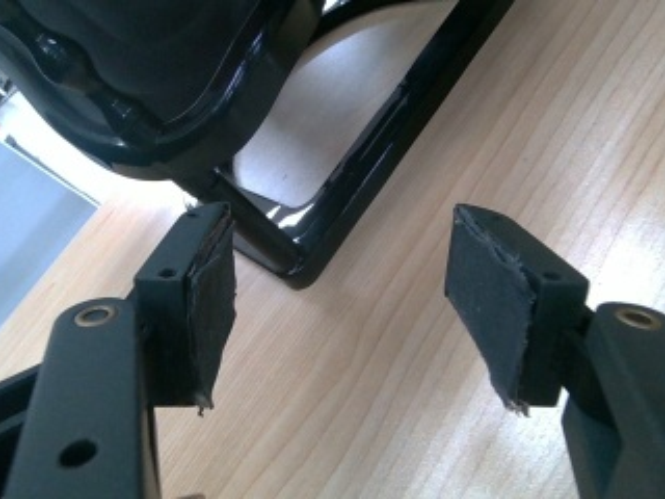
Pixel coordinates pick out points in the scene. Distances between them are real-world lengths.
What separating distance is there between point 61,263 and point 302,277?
0.335 m

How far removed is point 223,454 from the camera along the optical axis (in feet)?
0.673

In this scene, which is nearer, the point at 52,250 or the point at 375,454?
the point at 375,454

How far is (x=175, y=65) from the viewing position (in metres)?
0.166

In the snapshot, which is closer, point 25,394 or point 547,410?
point 25,394

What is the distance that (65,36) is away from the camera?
0.469 ft

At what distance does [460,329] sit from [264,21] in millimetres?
140

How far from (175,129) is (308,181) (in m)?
0.122

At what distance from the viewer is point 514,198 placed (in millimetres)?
197

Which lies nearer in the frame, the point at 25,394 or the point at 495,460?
the point at 25,394

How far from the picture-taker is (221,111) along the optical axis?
16.7 centimetres

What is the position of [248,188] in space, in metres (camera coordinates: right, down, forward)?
(-0.060, -0.044, 0.318)

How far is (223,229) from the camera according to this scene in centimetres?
10.5

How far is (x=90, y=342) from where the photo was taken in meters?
0.067

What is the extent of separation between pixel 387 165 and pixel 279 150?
0.345 ft

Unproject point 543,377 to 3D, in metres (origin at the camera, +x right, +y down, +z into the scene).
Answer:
(0.039, 0.024, 0.085)

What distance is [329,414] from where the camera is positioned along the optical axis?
0.616 ft

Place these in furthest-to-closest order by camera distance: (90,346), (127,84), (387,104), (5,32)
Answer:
(387,104)
(127,84)
(5,32)
(90,346)

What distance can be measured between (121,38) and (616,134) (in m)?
0.195

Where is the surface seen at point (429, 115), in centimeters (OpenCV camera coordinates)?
(5.3, -7.5, 25.3)

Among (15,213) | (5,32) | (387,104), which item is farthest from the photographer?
(15,213)

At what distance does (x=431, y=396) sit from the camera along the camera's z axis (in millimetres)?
170

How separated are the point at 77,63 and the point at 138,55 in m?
0.022
